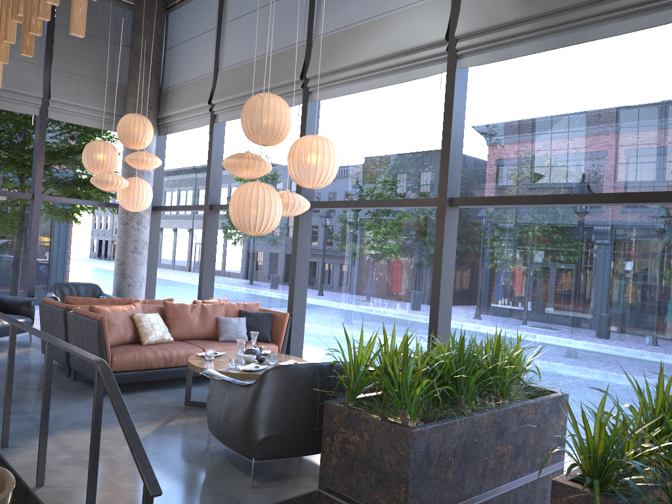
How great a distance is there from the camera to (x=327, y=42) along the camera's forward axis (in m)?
6.56

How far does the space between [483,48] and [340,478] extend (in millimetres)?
3708

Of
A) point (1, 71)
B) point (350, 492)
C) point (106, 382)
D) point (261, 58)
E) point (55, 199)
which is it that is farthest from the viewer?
point (55, 199)

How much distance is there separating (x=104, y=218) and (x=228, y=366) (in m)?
56.4

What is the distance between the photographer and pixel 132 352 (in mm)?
5504

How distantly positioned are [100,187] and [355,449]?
18.0ft

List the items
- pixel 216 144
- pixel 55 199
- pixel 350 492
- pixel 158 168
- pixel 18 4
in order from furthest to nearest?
pixel 158 168 > pixel 55 199 > pixel 216 144 > pixel 18 4 > pixel 350 492

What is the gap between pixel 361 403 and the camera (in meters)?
3.46

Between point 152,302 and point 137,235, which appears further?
point 137,235

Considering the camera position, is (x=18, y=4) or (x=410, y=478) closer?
(x=410, y=478)

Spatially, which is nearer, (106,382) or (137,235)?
(106,382)

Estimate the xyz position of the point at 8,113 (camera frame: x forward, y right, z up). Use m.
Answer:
(9.30, -5.23, 2.21)

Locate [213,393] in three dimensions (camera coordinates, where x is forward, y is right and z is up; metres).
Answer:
(3.94, -0.83, -0.96)

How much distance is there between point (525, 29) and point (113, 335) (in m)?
4.61

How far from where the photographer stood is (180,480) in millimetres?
3554

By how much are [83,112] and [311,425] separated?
733 cm

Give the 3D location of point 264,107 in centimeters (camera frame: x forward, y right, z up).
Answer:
(511, -63, 126)

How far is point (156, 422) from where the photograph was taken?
4.68 metres

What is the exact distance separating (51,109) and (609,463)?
887cm

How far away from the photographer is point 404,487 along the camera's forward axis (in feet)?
10.2

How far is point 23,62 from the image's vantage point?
8475mm

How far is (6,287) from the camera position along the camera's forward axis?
1614 cm

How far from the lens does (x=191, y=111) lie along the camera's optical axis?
28.8ft
